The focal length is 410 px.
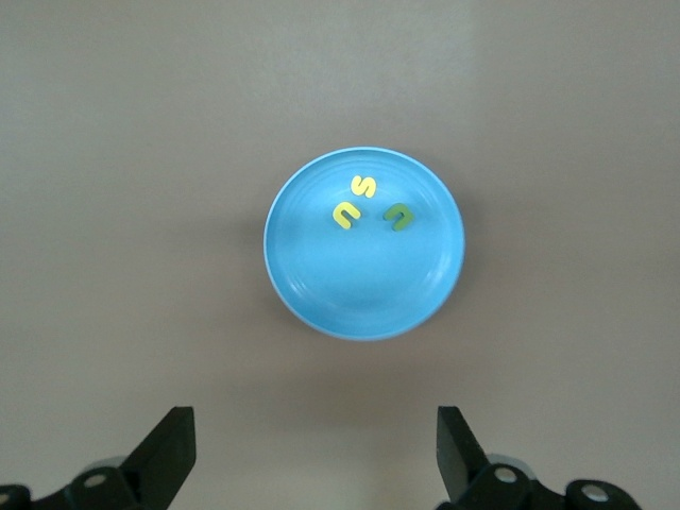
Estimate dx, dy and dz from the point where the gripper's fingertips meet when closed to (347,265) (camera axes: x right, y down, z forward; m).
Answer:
(0.015, -0.057, 0.262)

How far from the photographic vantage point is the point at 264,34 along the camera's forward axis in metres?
0.37

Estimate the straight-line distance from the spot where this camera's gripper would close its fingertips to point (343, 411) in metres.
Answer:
0.35

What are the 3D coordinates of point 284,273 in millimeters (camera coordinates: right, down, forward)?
(-59, 14, 414)

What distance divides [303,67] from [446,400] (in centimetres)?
39.0

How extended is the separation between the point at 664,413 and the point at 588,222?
0.26 meters

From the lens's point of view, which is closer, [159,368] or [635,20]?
[635,20]

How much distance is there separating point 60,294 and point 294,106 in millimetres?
330

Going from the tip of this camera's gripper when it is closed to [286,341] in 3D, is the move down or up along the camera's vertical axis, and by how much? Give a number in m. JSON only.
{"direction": "down", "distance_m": 0.030}

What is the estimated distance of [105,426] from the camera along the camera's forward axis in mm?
500

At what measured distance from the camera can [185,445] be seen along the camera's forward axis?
142 millimetres

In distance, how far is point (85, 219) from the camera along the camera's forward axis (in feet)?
1.40

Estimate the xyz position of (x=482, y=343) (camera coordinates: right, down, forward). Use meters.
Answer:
(0.156, 0.094, 0.459)

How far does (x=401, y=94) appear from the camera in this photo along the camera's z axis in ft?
1.26

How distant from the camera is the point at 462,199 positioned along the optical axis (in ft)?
1.35

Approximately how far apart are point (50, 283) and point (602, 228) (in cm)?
59.1

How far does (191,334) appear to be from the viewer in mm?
463

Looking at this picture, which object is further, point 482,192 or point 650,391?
point 650,391

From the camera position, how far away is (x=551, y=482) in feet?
1.69

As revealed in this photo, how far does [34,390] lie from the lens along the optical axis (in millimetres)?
488

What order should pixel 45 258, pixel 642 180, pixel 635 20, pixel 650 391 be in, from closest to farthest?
pixel 635 20 → pixel 642 180 → pixel 45 258 → pixel 650 391

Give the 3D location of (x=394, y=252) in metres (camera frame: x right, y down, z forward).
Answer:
(0.053, -0.007, 0.423)

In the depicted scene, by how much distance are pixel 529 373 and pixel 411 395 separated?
137 millimetres

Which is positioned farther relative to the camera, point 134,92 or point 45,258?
point 45,258

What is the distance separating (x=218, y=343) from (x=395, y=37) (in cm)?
36.5

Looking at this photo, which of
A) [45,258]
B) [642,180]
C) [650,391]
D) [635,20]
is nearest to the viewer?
[635,20]

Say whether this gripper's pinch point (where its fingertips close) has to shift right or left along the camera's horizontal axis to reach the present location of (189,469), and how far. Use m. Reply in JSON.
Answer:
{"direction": "left", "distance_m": 0.043}
